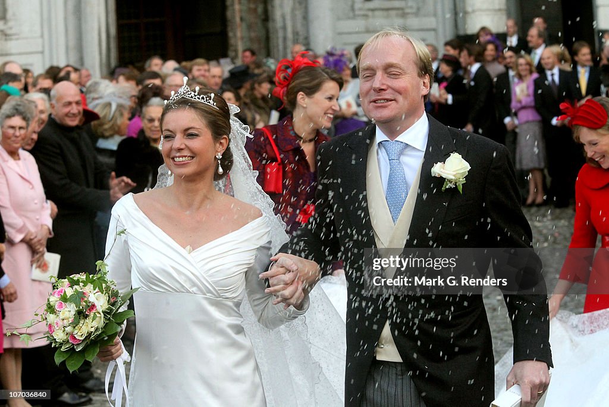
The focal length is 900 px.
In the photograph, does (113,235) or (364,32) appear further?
(364,32)

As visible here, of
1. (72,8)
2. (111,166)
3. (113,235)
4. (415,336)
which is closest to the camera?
(415,336)

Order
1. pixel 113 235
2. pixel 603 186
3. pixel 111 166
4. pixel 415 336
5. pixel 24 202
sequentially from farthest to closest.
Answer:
pixel 111 166 → pixel 24 202 → pixel 603 186 → pixel 113 235 → pixel 415 336

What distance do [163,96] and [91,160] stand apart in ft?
3.80

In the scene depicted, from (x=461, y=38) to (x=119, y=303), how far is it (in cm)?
1419

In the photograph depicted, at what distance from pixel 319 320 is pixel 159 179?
4.29 ft

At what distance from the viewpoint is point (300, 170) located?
6.27 metres

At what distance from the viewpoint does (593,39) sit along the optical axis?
1770 centimetres

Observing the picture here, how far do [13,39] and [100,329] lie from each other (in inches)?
600

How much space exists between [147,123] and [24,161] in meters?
1.47

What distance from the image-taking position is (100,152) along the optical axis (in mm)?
9039

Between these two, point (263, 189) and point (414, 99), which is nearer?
point (414, 99)

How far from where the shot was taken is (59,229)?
301 inches

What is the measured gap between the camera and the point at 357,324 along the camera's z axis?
370 cm

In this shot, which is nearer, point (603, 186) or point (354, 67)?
point (603, 186)

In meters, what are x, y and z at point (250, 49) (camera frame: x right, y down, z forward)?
(-1.09, -3.11, 18.20)

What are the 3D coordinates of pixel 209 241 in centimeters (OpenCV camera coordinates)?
(-44, 18, 420)

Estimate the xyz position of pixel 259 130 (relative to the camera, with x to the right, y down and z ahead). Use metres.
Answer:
(-0.32, -0.52, 6.41)

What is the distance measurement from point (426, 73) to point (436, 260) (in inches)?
31.4

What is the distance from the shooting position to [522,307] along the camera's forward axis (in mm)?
3590

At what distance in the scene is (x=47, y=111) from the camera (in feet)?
26.3

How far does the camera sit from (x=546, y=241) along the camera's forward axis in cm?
1151

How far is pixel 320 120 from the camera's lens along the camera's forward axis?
6473 millimetres
